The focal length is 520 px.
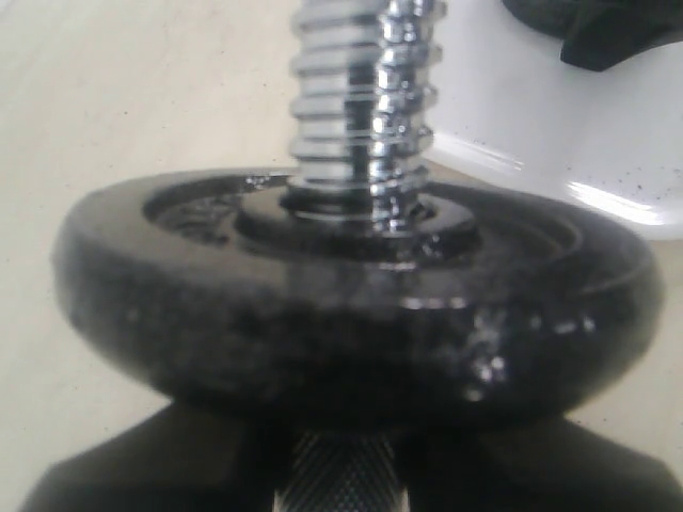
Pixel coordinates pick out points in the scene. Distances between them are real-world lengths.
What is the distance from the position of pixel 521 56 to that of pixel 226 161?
0.551ft

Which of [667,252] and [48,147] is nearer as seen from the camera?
[667,252]

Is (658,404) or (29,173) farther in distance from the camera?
(29,173)

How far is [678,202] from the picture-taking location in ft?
0.741

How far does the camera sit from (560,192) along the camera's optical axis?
24.2 cm

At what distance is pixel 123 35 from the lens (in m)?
0.367

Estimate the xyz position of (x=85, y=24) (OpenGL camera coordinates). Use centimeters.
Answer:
(-18.2, 15.0, -38.1)

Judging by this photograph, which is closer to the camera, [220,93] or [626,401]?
[626,401]

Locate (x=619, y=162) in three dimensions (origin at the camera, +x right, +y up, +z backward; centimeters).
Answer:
(12.7, 3.2, -24.0)

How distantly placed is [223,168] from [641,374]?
222mm

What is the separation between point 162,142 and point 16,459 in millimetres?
187

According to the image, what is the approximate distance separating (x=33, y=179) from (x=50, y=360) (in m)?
0.122

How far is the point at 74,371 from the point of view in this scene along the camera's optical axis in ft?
0.931

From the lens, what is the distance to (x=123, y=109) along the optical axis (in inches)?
13.43

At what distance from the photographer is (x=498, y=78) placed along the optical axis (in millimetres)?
274

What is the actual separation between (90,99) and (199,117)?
92 mm

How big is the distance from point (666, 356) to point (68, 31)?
0.414 meters

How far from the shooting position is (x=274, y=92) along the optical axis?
30.9 centimetres

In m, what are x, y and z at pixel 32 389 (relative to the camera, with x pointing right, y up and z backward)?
(-0.165, -0.085, -0.286)

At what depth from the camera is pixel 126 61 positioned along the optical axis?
1.165 feet

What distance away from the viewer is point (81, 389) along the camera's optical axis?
10.94 inches
